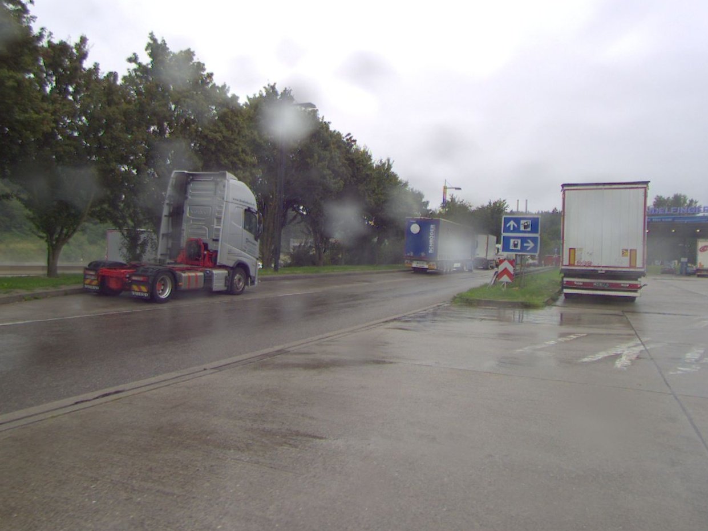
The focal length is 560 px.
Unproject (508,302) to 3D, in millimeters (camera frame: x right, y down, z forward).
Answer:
(5416, 1262, 20683)

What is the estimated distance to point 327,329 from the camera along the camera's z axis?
1022cm

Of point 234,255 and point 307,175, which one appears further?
point 307,175

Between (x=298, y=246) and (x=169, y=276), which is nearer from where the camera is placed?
(x=169, y=276)

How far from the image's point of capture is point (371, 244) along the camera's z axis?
5782 centimetres

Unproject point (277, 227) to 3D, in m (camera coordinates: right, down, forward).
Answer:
(-4.06, -1.90, 29.18)

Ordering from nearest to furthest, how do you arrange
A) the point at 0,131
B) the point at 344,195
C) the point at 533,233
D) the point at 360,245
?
the point at 0,131
the point at 533,233
the point at 344,195
the point at 360,245

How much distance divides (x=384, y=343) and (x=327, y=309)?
451cm

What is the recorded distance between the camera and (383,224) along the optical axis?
50812mm

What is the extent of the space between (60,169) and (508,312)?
689 inches

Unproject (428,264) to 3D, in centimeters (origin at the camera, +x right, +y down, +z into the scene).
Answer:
(536, -4, 4221)

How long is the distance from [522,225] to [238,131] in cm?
1287

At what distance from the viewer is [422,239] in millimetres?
42158

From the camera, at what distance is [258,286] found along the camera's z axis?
2009cm

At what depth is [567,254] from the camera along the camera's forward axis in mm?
20462

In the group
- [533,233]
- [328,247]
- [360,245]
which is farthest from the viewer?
[360,245]

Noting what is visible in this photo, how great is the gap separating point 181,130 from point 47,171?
16.4 feet

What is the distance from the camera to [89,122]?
1788 cm

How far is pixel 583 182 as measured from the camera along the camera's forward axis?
2030 cm

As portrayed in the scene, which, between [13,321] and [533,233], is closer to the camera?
[13,321]

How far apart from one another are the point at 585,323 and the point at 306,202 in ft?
77.2

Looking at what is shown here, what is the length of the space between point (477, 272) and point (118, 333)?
12.6 metres

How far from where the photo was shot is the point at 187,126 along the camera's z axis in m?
20.7
